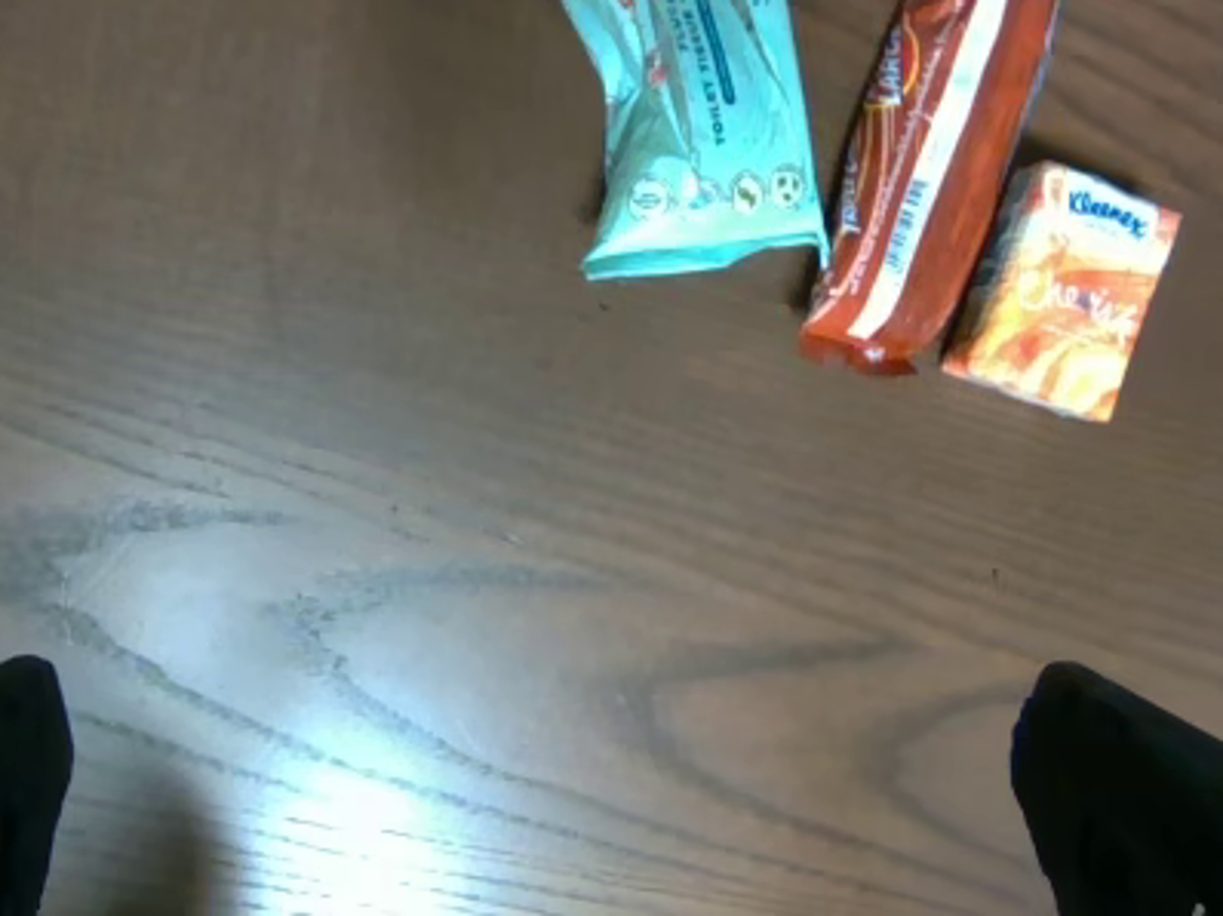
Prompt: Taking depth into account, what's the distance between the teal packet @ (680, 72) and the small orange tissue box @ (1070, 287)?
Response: approximately 147 mm

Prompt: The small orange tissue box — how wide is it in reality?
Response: approximately 56 mm

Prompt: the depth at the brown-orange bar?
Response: approximately 311 mm

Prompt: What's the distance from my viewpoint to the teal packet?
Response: approximately 286 mm

